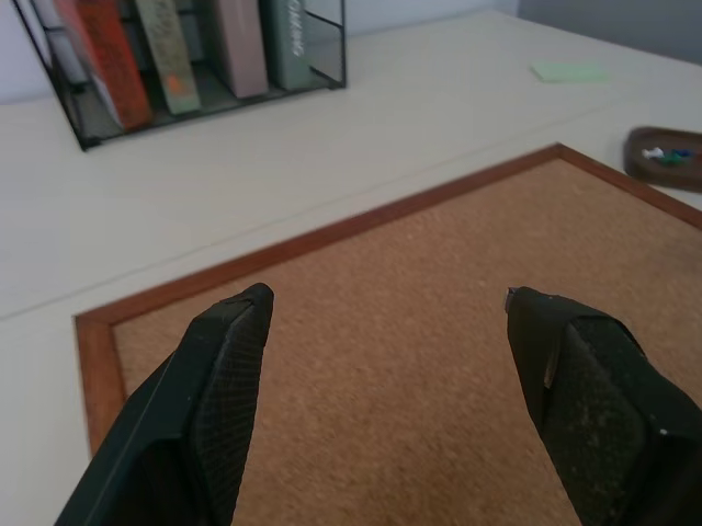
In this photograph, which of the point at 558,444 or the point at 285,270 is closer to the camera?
the point at 558,444

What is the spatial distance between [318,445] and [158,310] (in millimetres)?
124

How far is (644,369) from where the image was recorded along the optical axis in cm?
6.3

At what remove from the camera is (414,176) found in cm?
36.7

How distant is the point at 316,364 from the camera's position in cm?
21.4

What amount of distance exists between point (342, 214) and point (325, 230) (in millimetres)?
39

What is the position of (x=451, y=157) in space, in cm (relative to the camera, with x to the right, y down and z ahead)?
(8.9, -9.9, 39.0)

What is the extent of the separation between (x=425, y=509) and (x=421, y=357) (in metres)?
0.070

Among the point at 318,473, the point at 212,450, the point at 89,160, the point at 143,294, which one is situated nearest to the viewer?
the point at 212,450

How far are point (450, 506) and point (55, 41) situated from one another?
1.957 feet

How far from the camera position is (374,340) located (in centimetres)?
22.4

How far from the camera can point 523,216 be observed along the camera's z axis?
11.82 inches

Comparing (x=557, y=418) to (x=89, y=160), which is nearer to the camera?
(x=557, y=418)

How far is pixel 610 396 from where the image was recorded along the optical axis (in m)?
0.062

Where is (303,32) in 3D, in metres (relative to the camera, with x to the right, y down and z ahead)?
(-0.055, -0.262, 0.478)

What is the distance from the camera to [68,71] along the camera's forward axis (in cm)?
48.8

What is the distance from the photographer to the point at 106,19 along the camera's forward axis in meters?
0.390

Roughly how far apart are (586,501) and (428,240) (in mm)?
222

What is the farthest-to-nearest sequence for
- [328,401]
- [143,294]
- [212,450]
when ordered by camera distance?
1. [143,294]
2. [328,401]
3. [212,450]

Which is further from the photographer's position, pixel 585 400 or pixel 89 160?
pixel 89 160

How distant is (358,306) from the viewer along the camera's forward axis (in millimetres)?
242

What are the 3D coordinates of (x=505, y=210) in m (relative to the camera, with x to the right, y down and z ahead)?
(0.108, -0.039, 0.305)

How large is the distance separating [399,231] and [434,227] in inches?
0.96
